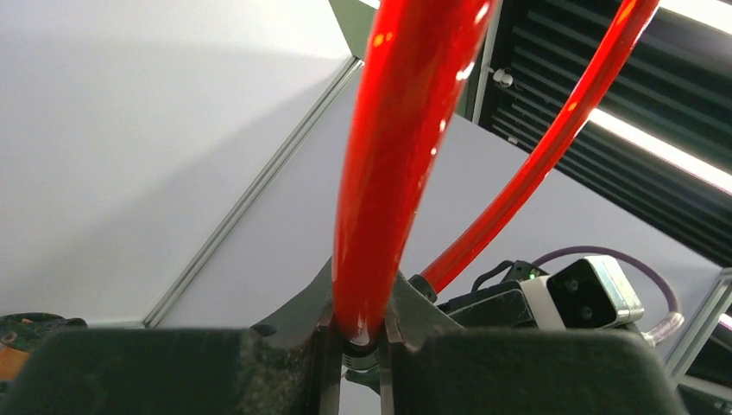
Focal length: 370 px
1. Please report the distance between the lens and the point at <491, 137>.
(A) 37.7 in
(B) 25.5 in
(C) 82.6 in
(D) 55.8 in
(A) 37.7 in
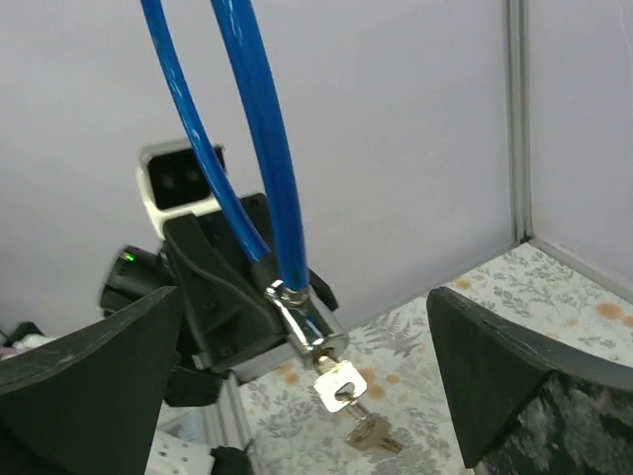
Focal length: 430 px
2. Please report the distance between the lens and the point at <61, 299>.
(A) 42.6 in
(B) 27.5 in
(B) 27.5 in
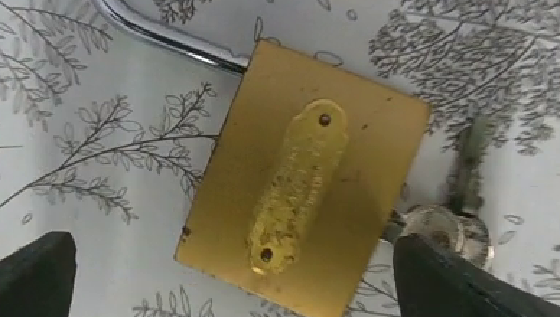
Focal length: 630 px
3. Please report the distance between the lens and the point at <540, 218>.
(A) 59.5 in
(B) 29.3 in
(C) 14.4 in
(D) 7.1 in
(D) 7.1 in
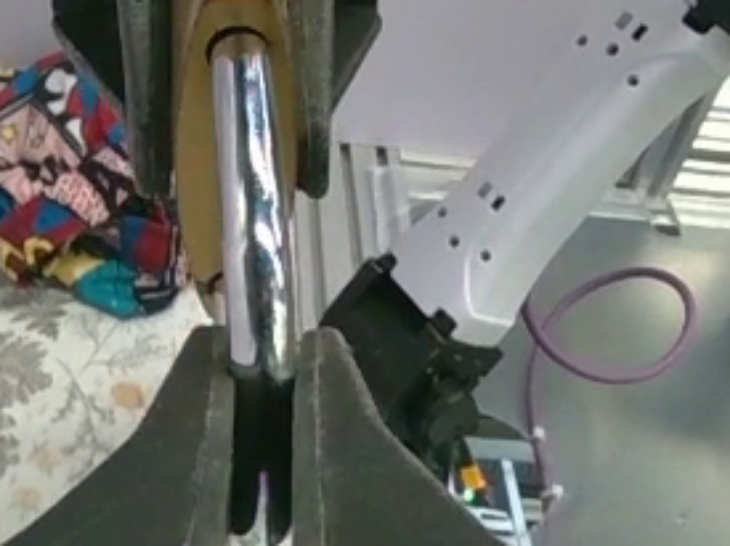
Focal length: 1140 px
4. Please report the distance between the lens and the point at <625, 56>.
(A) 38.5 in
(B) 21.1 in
(B) 21.1 in
